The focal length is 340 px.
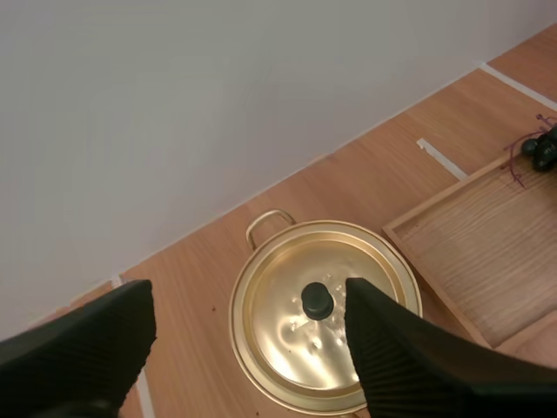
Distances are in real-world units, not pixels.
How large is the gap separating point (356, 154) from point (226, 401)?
1.126ft

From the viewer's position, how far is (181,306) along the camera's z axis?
0.412 m

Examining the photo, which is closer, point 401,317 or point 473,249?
point 401,317

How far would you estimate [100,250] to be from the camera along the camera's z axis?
1.354 ft

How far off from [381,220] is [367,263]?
0.366 ft

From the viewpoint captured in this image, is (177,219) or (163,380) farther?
(177,219)

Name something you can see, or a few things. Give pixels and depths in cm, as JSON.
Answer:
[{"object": "lid", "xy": [287, 326], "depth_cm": 29.6}]

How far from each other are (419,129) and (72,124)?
0.417 m

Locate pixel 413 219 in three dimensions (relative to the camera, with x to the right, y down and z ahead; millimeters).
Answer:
(148, 14, 387)

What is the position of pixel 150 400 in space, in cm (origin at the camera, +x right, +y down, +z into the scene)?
(-14.4, 20.7, 36.2)

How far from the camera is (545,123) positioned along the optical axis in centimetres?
43.0

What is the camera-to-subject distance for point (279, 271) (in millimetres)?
327

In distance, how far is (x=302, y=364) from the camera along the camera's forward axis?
0.917 feet

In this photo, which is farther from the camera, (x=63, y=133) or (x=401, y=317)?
(x=63, y=133)

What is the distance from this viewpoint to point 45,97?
264 millimetres

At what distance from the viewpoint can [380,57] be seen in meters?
0.403

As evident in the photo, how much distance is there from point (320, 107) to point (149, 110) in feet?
0.659

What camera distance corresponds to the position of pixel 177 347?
387 millimetres
